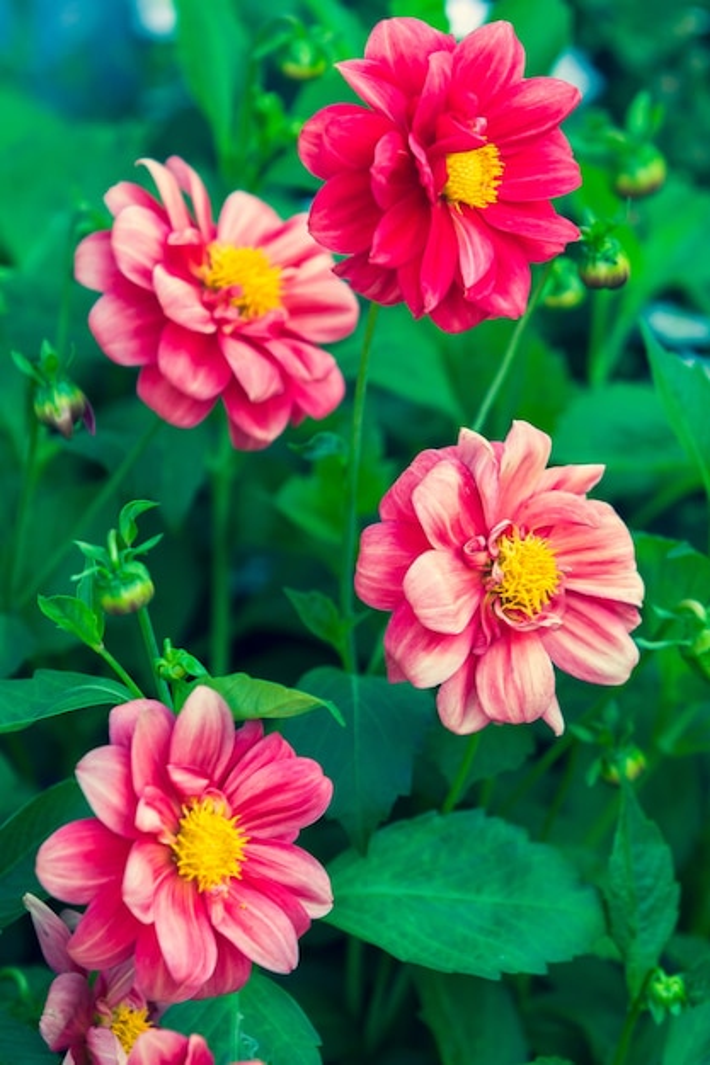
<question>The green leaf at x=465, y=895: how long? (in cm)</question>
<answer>9.5 cm</answer>
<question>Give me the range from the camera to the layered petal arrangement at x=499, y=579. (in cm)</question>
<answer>71.9 cm</answer>
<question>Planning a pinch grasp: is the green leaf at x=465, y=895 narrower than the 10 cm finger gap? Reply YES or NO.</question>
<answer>YES</answer>
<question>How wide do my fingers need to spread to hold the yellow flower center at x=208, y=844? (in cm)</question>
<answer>2.3 cm</answer>
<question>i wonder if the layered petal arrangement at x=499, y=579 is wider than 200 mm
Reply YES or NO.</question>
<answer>NO</answer>
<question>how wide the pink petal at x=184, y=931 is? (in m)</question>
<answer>0.016 m</answer>
